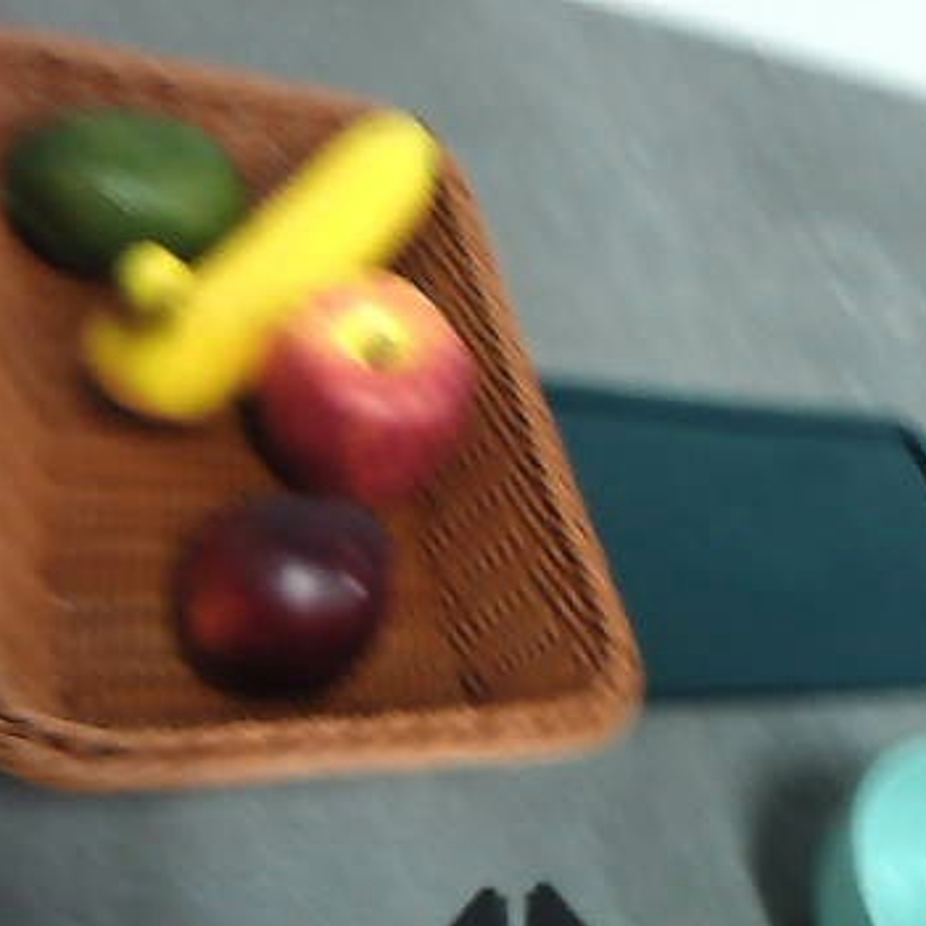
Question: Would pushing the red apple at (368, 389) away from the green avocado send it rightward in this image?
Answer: yes

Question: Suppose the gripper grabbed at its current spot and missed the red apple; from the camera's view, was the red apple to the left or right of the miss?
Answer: left

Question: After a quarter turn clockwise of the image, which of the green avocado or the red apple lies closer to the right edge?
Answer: the green avocado

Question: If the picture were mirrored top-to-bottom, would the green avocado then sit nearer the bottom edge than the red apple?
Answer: yes

